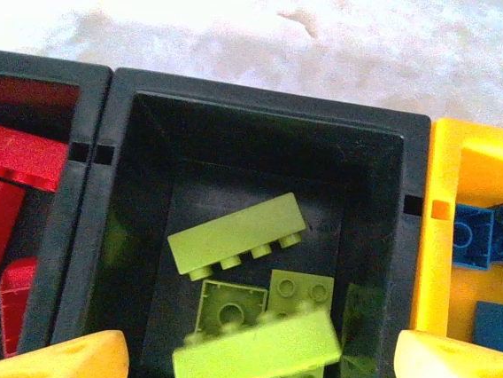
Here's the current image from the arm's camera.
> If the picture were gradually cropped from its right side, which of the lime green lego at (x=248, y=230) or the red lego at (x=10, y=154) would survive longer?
the red lego
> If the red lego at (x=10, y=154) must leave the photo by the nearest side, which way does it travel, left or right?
left
